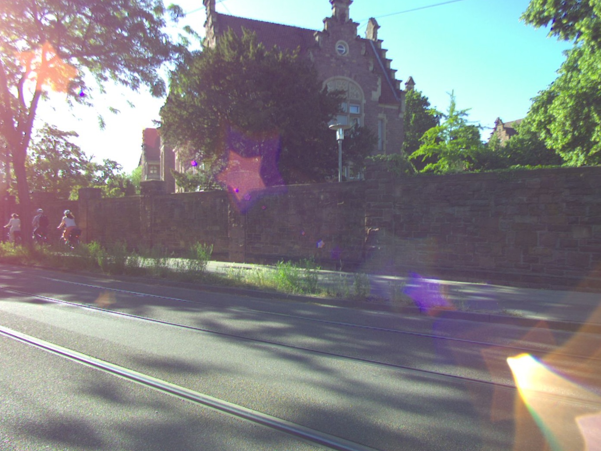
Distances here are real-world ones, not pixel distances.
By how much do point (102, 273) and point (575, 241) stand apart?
36.3 ft

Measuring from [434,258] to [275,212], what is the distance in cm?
470

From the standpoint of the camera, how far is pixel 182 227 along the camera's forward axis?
1508cm

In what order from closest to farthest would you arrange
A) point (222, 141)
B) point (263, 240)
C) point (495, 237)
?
point (495, 237) → point (263, 240) → point (222, 141)

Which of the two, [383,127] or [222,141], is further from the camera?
[383,127]

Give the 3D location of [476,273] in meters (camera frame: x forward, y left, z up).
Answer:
(9.39, -3.69, -0.97)

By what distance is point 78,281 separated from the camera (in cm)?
1102

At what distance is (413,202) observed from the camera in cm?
1023

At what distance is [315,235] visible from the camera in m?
11.8

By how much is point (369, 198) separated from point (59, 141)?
42463mm

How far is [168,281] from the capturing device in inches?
399

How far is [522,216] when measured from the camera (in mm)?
8909

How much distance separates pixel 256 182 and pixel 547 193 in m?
7.92

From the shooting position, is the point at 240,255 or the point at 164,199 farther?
the point at 164,199

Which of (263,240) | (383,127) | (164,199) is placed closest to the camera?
(263,240)

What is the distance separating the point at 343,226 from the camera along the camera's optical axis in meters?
11.3

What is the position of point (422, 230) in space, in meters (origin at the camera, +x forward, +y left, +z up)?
(10.15, -2.79, -0.12)

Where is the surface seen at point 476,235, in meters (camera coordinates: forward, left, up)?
(9.41, -3.72, -0.21)

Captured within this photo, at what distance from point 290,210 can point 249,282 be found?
3367mm

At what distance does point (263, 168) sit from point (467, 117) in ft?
104

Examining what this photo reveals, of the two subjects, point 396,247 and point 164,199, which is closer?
point 396,247

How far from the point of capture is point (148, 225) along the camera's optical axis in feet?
52.7

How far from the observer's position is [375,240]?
421 inches
